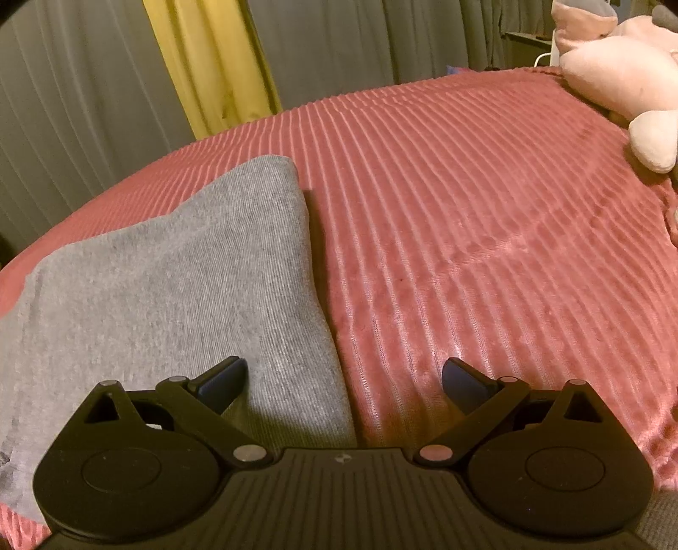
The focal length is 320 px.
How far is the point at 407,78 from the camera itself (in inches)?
44.86

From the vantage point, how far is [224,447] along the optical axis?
0.185 ft

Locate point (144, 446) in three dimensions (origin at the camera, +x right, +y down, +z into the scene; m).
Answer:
(-0.042, 0.035, 0.049)

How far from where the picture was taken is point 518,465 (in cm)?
4.6

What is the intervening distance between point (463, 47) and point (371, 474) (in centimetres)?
155.5

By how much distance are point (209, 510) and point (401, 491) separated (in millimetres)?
33

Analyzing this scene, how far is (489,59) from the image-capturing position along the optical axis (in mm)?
1073

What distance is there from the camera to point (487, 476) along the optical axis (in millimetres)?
45

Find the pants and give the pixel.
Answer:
[169,279]

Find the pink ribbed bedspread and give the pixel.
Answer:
(466, 211)

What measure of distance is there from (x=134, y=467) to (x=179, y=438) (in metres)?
0.013

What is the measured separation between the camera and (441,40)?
1004mm

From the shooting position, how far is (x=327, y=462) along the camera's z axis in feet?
0.176

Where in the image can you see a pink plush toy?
[626, 76]

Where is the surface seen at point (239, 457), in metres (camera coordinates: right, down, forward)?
(-0.021, 0.036, 0.053)

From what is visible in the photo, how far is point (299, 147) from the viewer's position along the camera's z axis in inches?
14.06
